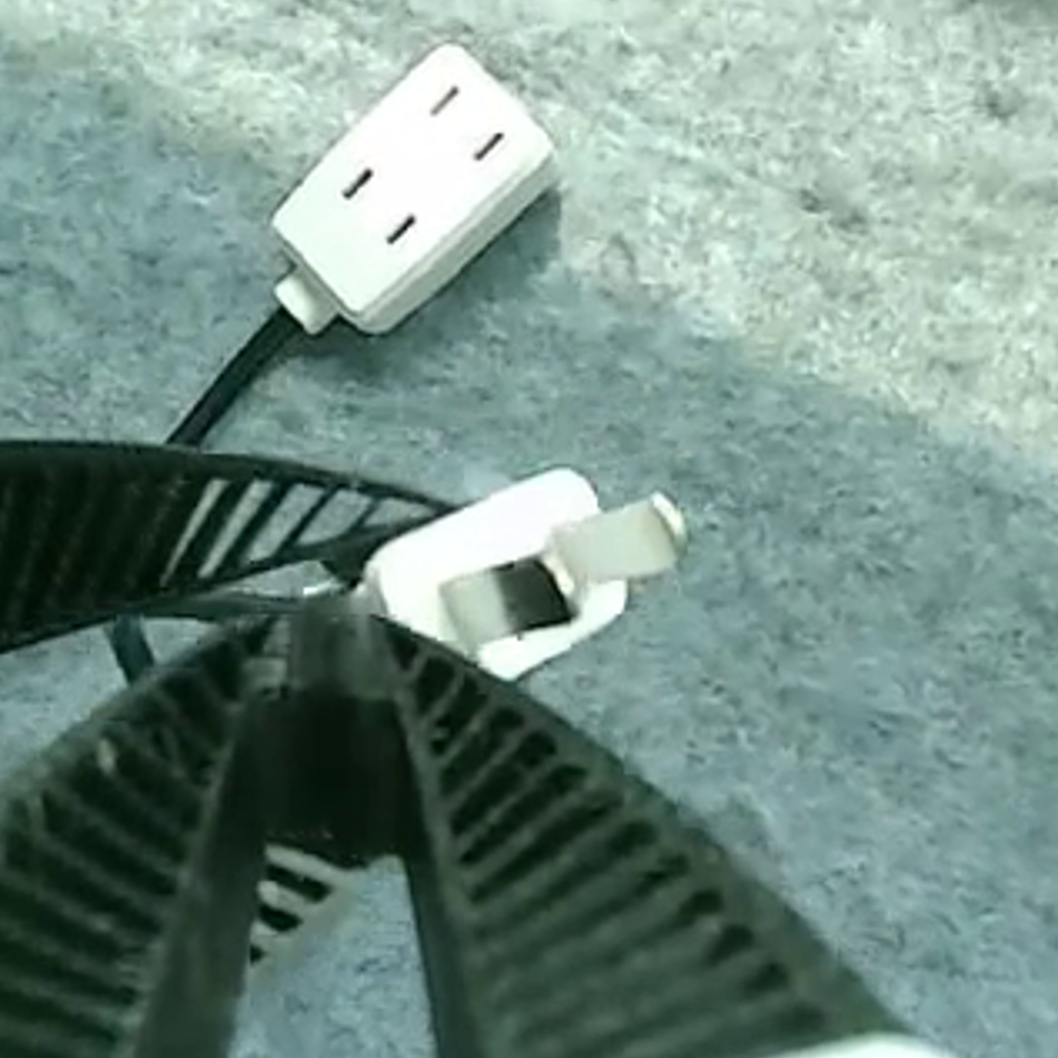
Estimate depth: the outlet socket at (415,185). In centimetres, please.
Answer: 27.3 cm
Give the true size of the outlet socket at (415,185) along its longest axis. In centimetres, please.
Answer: 5.7 cm
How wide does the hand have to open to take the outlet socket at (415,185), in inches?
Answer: 1.3 in
